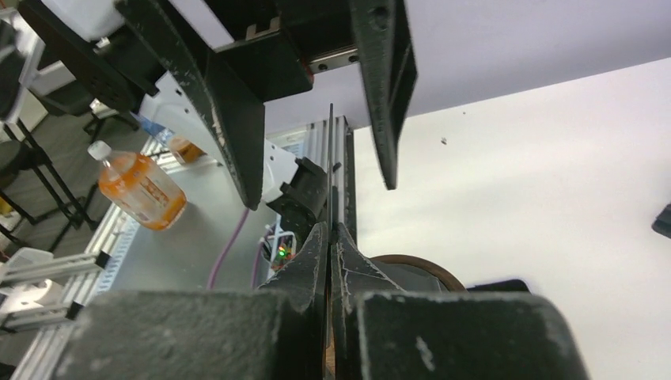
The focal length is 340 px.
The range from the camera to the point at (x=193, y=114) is 39.1 centimetres.
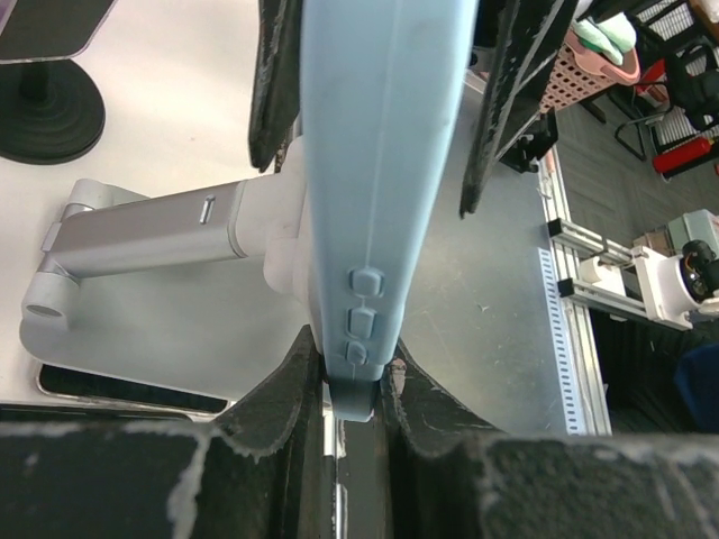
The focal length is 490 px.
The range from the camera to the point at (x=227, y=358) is 43.4 centimetres.
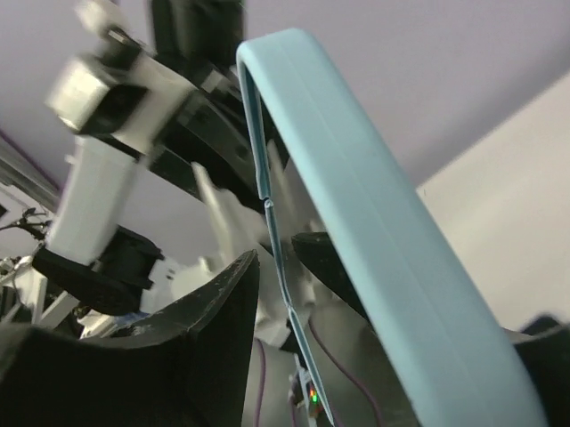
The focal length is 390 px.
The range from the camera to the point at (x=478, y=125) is 79.1 centimetres.
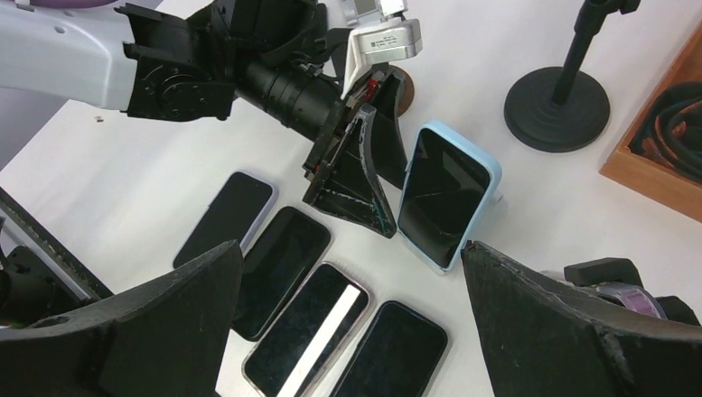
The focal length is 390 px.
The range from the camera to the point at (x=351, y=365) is 38.6 centimetres.
